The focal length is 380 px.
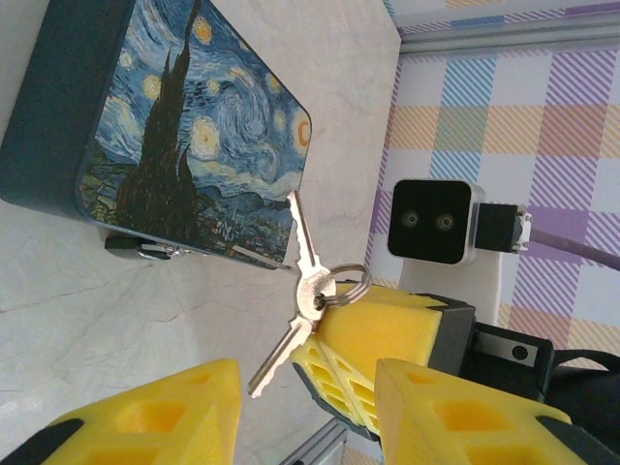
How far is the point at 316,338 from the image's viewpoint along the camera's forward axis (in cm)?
11.5

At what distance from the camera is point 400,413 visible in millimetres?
72

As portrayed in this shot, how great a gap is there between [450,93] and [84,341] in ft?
2.382

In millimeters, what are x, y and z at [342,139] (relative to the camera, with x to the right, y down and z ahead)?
(54, -134, 545)

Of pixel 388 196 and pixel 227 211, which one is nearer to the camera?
pixel 227 211

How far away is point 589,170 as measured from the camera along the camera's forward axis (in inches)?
24.26

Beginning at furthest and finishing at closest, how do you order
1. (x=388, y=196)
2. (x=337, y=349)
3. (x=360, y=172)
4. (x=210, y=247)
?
1. (x=388, y=196)
2. (x=360, y=172)
3. (x=210, y=247)
4. (x=337, y=349)

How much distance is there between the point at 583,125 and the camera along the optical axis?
624mm

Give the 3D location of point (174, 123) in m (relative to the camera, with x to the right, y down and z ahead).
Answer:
(-0.064, -0.055, 0.188)

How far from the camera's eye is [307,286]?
0.364ft

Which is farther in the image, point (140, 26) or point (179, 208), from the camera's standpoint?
point (179, 208)

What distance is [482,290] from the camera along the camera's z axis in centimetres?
18.6

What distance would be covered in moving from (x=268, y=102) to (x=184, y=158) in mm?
85

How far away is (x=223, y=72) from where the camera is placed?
0.701ft

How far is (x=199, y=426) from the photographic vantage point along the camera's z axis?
0.202 feet

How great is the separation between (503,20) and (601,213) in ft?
1.182

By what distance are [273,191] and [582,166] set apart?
1.964ft

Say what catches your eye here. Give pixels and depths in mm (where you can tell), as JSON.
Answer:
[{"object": "hanging key", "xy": [281, 359]}, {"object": "dark blue tin", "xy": [193, 146], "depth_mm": 202}, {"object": "padlock", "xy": [146, 251], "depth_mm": 243}]
